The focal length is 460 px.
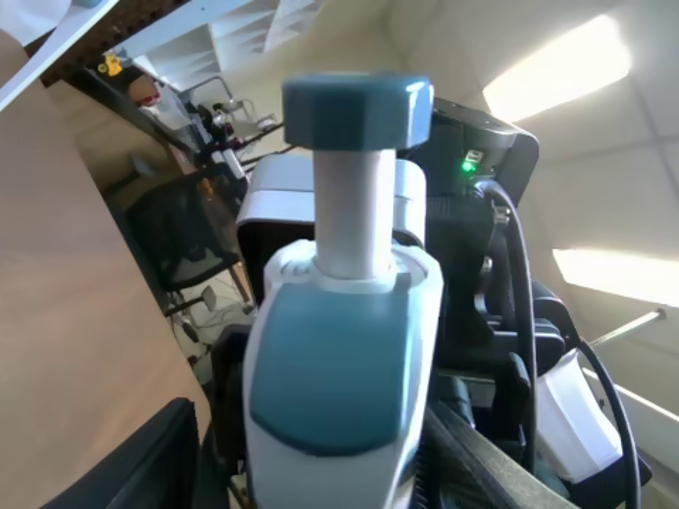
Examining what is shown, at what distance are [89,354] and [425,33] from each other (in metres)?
3.986

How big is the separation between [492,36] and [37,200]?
317.5 centimetres

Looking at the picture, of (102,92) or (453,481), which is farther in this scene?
(102,92)

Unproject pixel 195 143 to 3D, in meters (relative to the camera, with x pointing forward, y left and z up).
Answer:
(2.768, 0.891, 0.689)

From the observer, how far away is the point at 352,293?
0.223 feet

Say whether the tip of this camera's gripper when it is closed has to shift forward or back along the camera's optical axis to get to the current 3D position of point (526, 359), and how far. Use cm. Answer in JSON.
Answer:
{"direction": "forward", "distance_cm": 11.4}

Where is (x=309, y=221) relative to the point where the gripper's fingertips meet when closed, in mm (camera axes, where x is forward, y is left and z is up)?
(4, -3, 43)

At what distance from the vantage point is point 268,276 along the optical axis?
0.236ft

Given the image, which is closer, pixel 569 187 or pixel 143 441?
pixel 143 441

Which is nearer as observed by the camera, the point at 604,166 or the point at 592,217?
the point at 604,166

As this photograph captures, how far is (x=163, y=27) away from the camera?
133.1 centimetres

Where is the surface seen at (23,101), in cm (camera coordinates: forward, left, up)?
(70.0, 51.8, 25.3)

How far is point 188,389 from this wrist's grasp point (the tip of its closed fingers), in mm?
826

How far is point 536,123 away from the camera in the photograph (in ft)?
9.726

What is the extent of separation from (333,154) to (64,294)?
616mm

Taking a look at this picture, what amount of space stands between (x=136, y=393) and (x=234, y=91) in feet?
12.674

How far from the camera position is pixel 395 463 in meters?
0.063

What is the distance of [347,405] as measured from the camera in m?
0.061

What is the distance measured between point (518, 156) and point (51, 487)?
46.3cm

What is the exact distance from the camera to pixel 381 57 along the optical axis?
14.535 ft

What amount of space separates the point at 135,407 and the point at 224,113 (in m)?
3.174

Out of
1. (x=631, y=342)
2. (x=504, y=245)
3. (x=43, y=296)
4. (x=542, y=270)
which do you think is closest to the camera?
(x=504, y=245)

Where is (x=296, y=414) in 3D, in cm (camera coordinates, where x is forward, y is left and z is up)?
(6.2, 0.6, -2.2)

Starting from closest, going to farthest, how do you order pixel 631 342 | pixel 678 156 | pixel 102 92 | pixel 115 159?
pixel 102 92 < pixel 115 159 < pixel 678 156 < pixel 631 342

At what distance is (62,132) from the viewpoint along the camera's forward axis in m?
0.804

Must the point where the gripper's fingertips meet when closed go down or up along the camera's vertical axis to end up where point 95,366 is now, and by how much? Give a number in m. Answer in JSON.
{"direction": "down", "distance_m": 0.108}

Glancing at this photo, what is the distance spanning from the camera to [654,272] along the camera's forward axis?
8.258 ft
